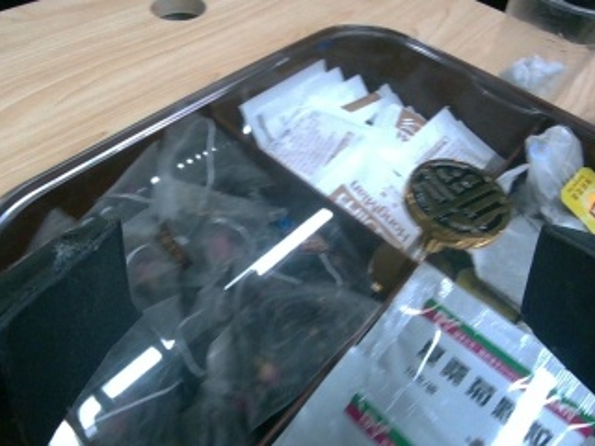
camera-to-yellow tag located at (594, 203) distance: 20.1 centimetres
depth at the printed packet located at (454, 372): 13.2 centimetres
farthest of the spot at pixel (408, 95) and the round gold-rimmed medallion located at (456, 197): The spot at pixel (408, 95)
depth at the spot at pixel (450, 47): 36.2 centimetres
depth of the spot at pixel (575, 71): 26.9 centimetres
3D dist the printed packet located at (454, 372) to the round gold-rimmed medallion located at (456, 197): 5.7 centimetres
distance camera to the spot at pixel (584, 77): 34.8 centimetres
